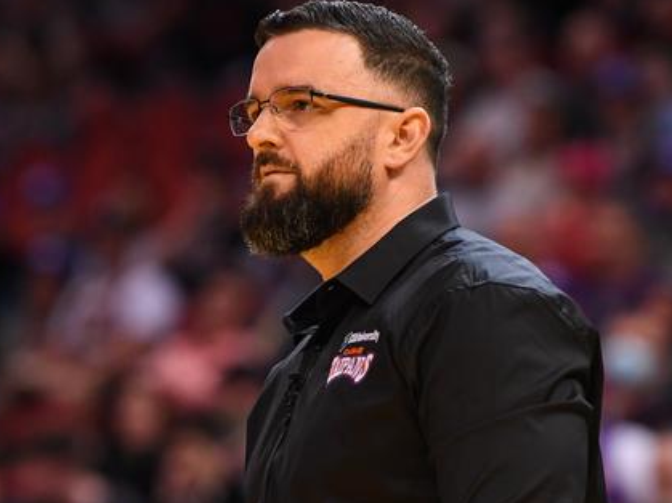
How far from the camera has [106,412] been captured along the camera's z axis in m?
15.3

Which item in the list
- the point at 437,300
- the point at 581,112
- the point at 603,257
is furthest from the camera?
the point at 581,112

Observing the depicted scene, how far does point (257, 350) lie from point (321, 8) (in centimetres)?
1116

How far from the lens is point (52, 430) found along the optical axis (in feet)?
51.7

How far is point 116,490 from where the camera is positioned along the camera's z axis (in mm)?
14077

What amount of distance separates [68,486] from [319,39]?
1007 centimetres

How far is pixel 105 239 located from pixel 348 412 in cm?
1510

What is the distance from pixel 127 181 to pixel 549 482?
16.5 meters

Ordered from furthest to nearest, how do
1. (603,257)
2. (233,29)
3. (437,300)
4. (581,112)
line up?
1. (233,29)
2. (581,112)
3. (603,257)
4. (437,300)

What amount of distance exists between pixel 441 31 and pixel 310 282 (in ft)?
11.5

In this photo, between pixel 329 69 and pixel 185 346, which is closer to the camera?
pixel 329 69

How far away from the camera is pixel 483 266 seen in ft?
14.2

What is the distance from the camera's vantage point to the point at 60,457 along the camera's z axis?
1519cm

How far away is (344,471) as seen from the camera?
4305 millimetres

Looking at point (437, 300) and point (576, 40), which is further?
point (576, 40)

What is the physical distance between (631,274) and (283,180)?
32.4 feet

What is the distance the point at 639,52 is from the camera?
59.0ft

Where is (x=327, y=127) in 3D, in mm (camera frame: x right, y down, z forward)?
(-11, -163, 4656)

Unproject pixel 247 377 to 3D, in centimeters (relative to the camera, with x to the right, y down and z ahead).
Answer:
(-37, 53, 1486)

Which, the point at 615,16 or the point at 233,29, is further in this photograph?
the point at 233,29

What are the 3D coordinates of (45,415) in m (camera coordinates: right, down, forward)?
(-1.37, 0.78, 16.74)

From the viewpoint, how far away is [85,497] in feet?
45.4

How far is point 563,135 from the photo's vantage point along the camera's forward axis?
17.3 meters
